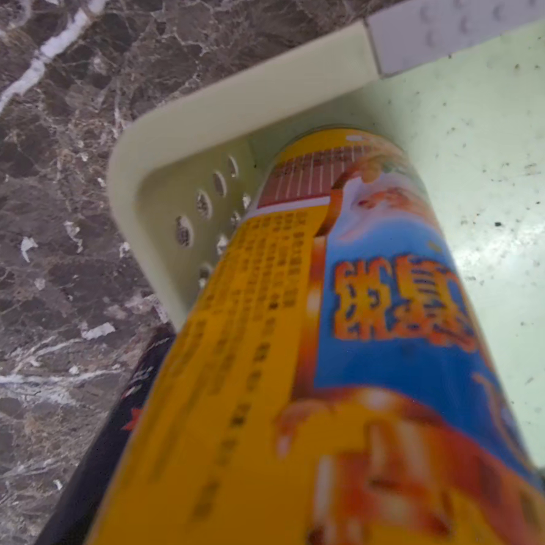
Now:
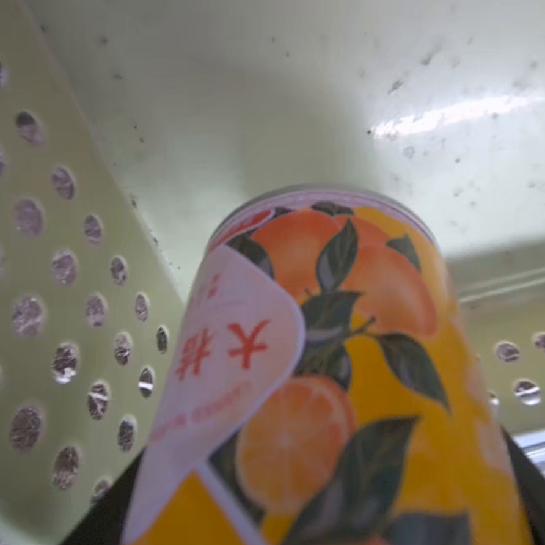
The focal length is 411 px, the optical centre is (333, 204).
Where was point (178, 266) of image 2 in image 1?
hidden
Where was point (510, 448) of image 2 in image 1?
on the gripper
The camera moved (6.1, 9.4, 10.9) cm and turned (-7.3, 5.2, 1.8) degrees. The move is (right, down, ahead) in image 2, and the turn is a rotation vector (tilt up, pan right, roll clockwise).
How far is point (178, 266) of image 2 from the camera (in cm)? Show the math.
Same point in image 1: hidden, so can't triangulate
Estimated depth: about 14.5 cm
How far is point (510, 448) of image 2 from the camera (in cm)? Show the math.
Same point in image 1: it moves with the camera, so can't triangulate
Estimated depth: about 7.0 cm
